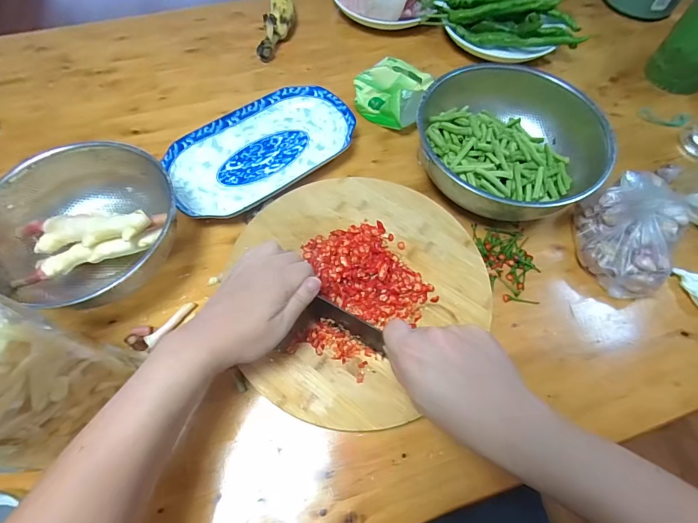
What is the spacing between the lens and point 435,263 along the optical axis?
18.87 inches

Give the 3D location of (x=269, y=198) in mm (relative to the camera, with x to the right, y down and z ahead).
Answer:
(-110, -87, 519)

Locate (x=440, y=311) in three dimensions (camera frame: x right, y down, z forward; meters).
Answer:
(0.108, 0.060, 0.449)

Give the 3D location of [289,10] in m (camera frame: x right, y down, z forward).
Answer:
(-0.105, -0.447, 0.671)

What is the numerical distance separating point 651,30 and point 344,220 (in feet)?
2.48

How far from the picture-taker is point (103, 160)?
484 mm

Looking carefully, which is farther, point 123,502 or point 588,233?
point 588,233

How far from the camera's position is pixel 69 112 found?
0.59 metres

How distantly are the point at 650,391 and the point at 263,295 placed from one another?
0.45 m

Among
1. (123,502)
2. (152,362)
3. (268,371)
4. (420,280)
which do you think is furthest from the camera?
(420,280)

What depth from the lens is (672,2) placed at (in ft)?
2.35

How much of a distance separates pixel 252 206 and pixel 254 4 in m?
0.49

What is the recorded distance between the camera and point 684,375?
43.7 cm

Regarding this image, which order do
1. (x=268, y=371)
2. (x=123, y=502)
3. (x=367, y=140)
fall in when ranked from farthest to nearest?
(x=367, y=140) → (x=268, y=371) → (x=123, y=502)

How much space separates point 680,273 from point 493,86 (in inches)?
14.81

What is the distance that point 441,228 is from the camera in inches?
19.72

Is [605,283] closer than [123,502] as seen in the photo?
No

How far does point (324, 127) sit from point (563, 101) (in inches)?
13.55

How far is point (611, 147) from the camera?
471mm

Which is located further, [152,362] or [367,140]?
[367,140]

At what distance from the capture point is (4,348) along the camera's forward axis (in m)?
0.26

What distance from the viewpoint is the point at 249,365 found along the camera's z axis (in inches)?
16.29

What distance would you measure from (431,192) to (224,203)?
29.1 centimetres
